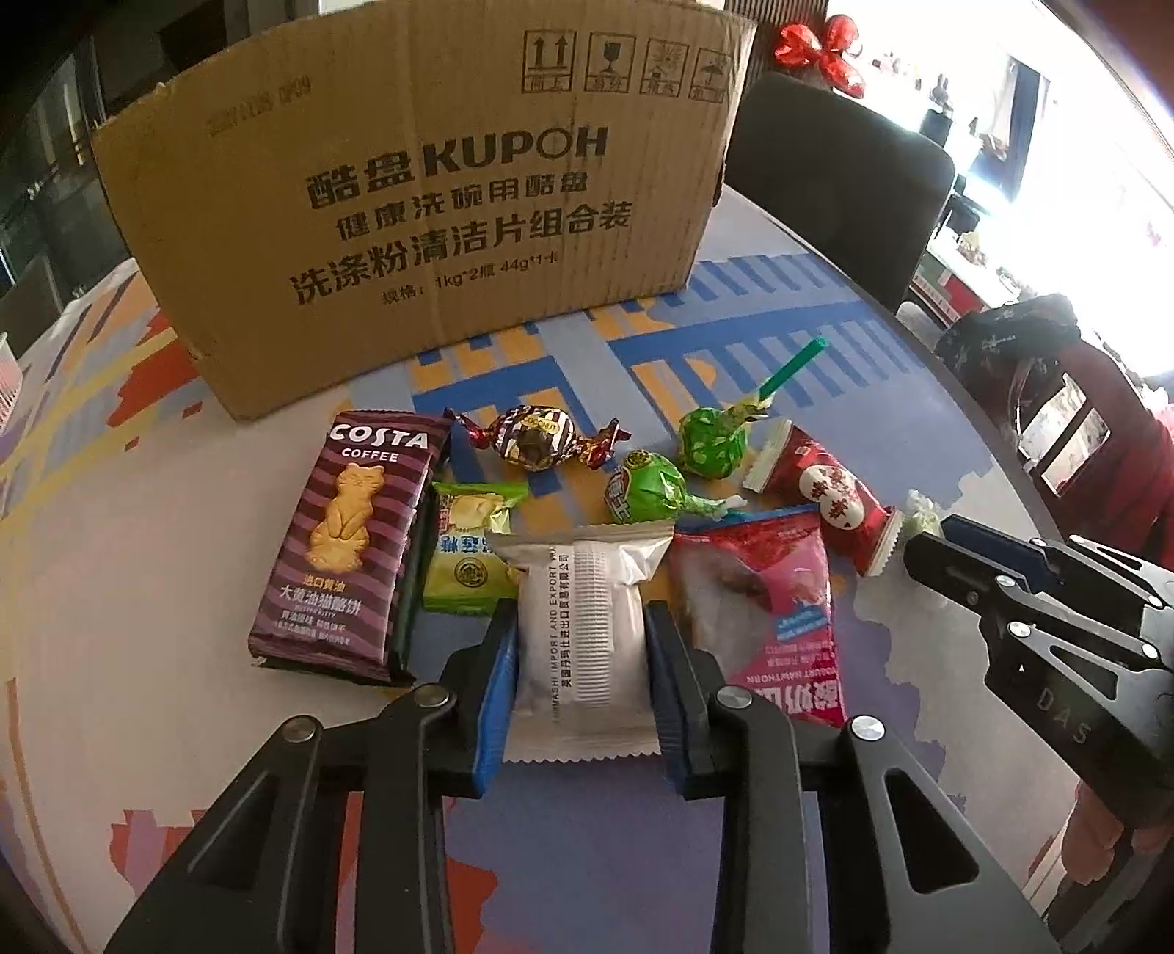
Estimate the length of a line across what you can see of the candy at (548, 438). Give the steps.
Real span ≈ 5.5 cm
Edges: (469, 438), (629, 438)
Span in the image = 629 - 469 = 160 px
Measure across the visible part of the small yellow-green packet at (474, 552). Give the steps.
Real span ≈ 4.0 cm
Edges: (468, 613), (481, 483)
Span in the image = sqrt((481 - 468)^2 + (613 - 483)^2) = 131 px
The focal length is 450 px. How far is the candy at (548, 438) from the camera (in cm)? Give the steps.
Distance = focal length * real span / span in the image = 450 * 5.5 / 160 = 15.5 cm
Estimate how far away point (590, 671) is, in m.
0.10
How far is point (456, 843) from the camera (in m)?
0.10
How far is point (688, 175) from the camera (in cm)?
14.7
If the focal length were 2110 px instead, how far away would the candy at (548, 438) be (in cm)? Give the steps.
Distance = focal length * real span / span in the image = 2110 * 5.5 / 160 = 72.5 cm
